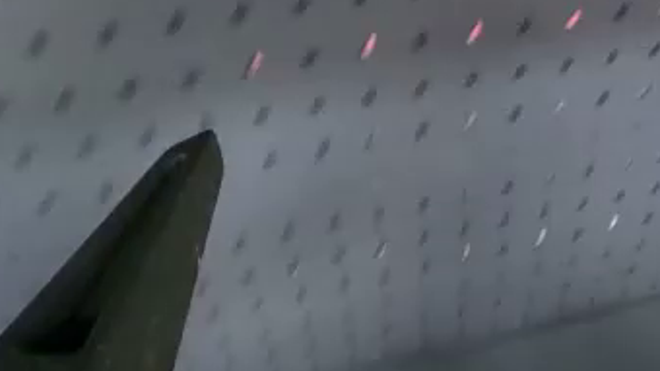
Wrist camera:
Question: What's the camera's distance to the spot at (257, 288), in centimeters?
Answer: Approximately 36.7cm.

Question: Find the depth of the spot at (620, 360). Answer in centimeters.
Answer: Approximately 39.9cm.

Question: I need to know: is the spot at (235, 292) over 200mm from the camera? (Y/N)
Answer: Y.

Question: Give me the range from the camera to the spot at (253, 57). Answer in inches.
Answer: Approximately 11.5in.

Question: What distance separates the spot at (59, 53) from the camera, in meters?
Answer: Approximately 0.281m.

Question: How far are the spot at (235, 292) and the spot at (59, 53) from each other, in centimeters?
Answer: Approximately 15.5cm.

